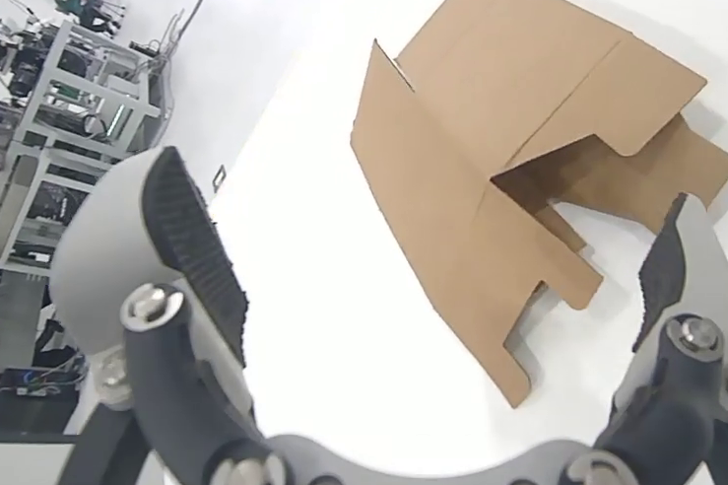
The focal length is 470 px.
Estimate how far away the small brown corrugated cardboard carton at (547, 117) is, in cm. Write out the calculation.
Actual size ≈ 14.8 cm
Endpoints: (410, 263), (628, 33)
Size in pixels = √((628 − 410)² + (263 − 33)²) = 317 px
Distance from the camera = focal length × actual size ÷ size in pixels = 470 × 14.8 ÷ 317 = 21.9 cm
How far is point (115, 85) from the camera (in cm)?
367.5
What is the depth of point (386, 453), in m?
0.243
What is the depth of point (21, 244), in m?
3.770
